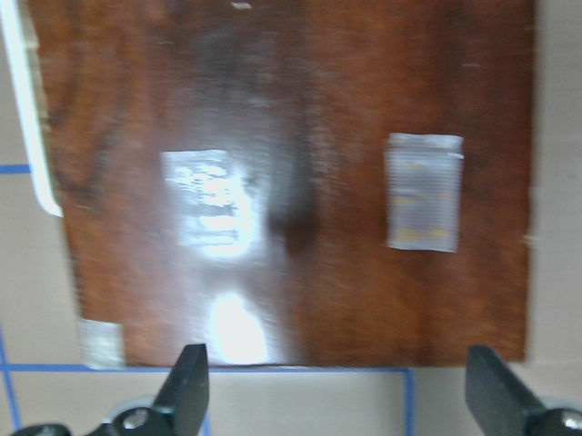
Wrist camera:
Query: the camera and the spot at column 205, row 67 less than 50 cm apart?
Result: Yes
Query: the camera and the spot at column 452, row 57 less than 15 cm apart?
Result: No
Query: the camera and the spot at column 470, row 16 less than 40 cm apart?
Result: Yes
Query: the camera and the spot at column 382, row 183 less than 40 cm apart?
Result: Yes
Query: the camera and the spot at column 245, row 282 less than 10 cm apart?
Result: No
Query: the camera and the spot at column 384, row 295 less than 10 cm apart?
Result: No
